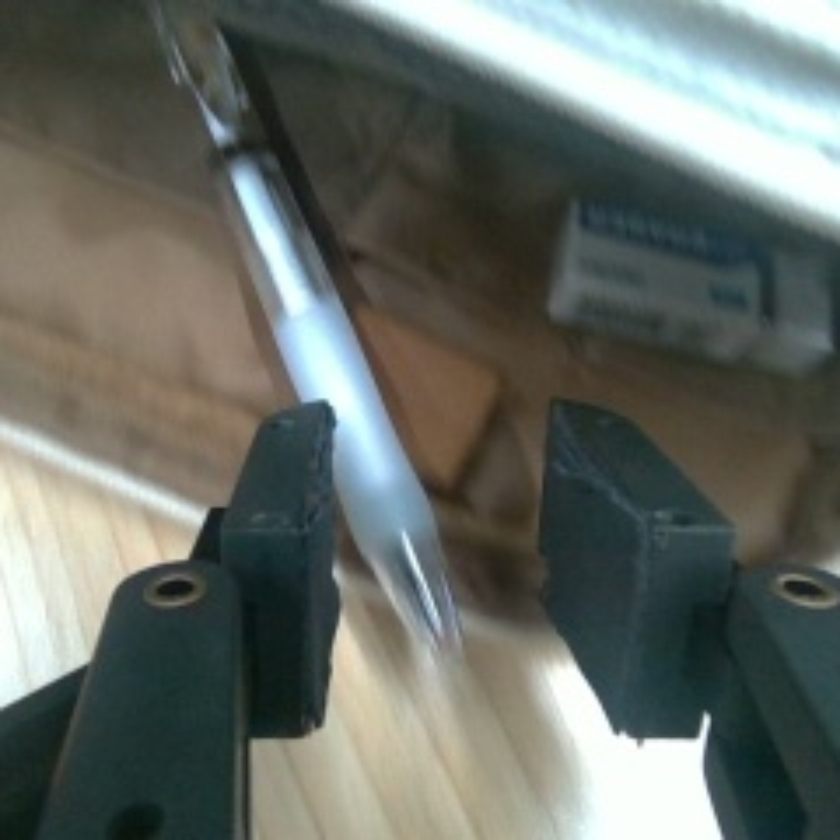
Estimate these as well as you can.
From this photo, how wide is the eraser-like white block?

2.1 centimeters

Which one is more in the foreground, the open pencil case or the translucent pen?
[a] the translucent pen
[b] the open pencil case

[a]

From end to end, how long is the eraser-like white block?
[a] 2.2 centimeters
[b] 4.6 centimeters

[b]

